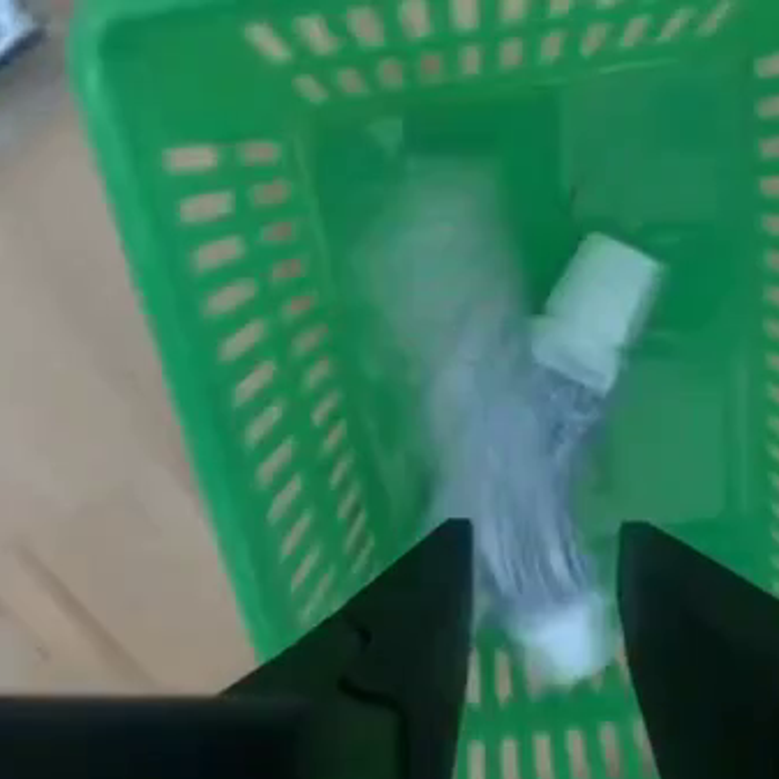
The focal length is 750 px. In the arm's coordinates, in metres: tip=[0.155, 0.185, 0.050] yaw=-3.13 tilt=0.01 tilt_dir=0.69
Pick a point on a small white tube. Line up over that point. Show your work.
Small white tube: pixel (551, 405)
Spot straight below the gripper: (548, 461)
Gap right in the image ≈ 0.000 m
Gap up in the image ≈ 0.008 m
Image right, in the arm's axes = (cos(yaw), sin(yaw)) = (cos(-3.13), sin(-3.13)) = (-1.000, -0.012)
Image up, in the arm's axes = (-sin(yaw), cos(yaw)) = (0.012, -1.000)
Move = gap right * image right + gap up * image up = 0.000 * (-1.000, -0.012) + 0.008 * (0.012, -1.000) = (0.000, -0.008) m
New position = tip + move = (0.155, 0.185) + (0.000, -0.008) = (0.155, 0.177) m
Length of the move = sqrt(0.000^2 + (-0.008)^2) = 0.008 m
Already lined up (within 0.02 m)? 0.008 < 0.02, so yes
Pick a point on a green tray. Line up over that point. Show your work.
Green tray: pixel (195, 301)
Spot straight below the gripper: (548, 461)
Gap right in the image ≈ -0.053 m
Gap up in the image ≈ 0.035 m
Image right, in the arm's axes = (cos(yaw), sin(yaw)) = (cos(-3.13), sin(-3.13)) = (-1.000, -0.012)
Image up, in the arm's axes = (-sin(yaw), cos(yaw)) = (0.012, -1.000)
Move = gap right * image right + gap up * image up = -0.053 * (-1.000, -0.012) + 0.035 * (0.012, -1.000) = (0.053, -0.034) m
New position = tip + move = (0.155, 0.185) + (0.053, -0.034) = (0.208, 0.151) m
Length of the move = sqrt(0.053^2 + (-0.034)^2) = 0.063 m
Already lined up (within 0.02 m)? 0.063 >= 0.02, so no
